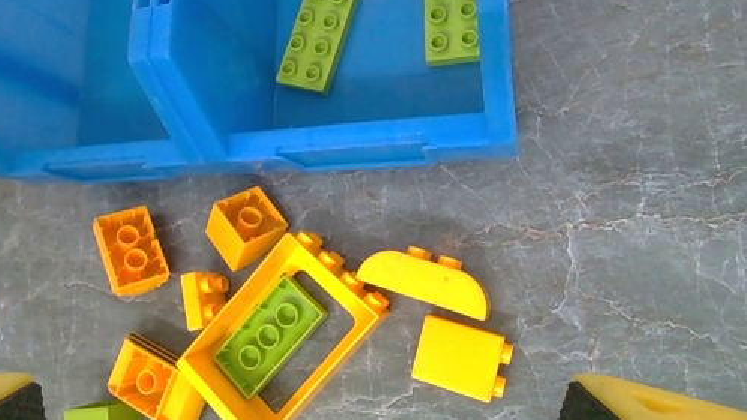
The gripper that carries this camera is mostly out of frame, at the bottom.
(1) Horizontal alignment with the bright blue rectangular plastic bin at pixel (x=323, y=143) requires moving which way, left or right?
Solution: Pretty sure it's right.
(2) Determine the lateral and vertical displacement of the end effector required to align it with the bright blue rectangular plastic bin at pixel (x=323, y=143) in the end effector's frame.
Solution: The gripper should go 11 millimeters right and 36 millimeters down.
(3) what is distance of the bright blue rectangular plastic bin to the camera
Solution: It's 285 millimeters away.
